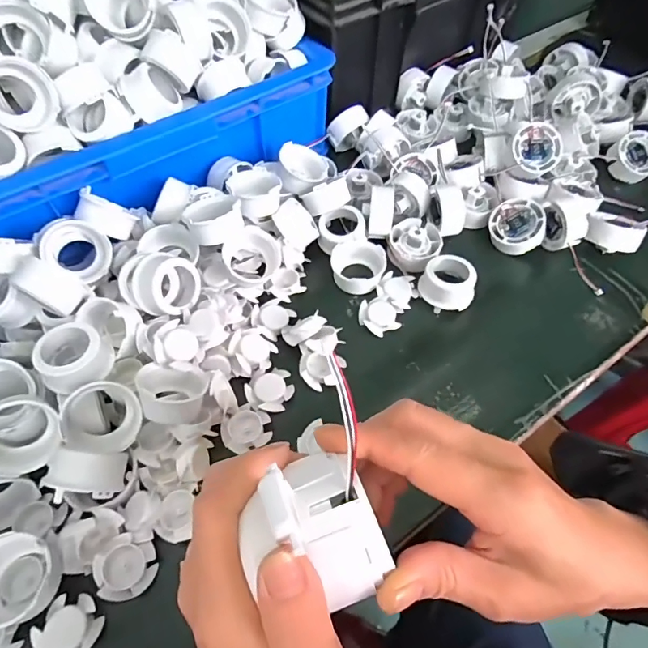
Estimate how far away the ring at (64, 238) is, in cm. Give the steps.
Endpoints: (42, 229), (110, 267)
Actual span ≈ 6.9 cm
Span in the image = √((110 − 42)² + (267 − 229)²) = 78 px
Focal length ≈ 460 px
Distance = focal length × actual span ÷ span in the image = 460 × 6.9 ÷ 78 = 40.7 cm
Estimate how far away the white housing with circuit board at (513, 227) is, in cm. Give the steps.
Endpoints: (487, 227), (546, 227)
Actual span ≈ 6.2 cm
Span in the image = 546 − 487 = 59 px
Distance = focal length × actual span ÷ span in the image = 460 × 6.2 ÷ 59 = 48.3 cm
